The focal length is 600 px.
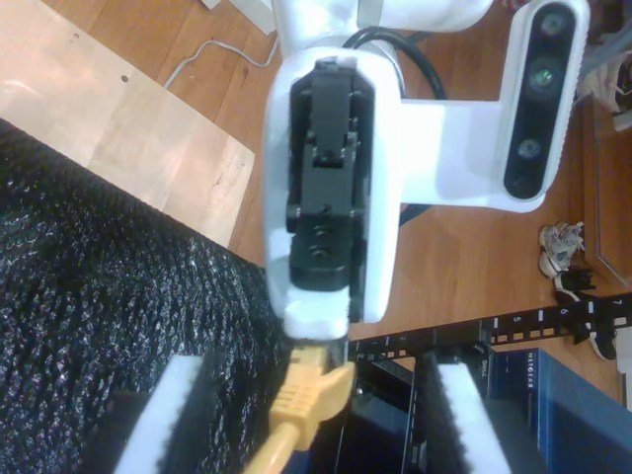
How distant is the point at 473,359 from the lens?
1.823 ft

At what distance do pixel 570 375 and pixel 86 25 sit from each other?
1320mm

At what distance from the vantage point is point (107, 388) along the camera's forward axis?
0.480m

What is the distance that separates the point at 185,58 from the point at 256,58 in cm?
25.2

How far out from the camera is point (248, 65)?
1749mm

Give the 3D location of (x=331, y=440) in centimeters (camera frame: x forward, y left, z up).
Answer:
(64.8, -0.9, -22.1)

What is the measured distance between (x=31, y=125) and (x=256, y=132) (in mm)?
1165

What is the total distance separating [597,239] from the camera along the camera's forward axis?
279.0cm

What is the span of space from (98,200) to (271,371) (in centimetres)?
22.8

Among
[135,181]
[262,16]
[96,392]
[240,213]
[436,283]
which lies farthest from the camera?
[436,283]

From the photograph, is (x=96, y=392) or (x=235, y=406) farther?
(x=235, y=406)

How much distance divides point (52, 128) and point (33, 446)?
0.297 meters

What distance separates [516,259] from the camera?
2.543 m

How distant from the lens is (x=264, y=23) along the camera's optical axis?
1791 mm

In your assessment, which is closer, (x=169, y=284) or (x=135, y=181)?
(x=169, y=284)

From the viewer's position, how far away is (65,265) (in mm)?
474

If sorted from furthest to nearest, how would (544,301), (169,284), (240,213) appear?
(544,301), (240,213), (169,284)

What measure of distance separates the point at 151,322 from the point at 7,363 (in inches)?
4.49

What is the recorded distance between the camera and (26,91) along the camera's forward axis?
572 millimetres

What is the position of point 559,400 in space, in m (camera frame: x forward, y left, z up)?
(0.519, -0.202, -0.142)

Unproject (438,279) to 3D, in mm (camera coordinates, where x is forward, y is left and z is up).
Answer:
(2131, -410, -159)

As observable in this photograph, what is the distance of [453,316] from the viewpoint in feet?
7.035

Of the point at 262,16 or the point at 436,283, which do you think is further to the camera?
the point at 436,283
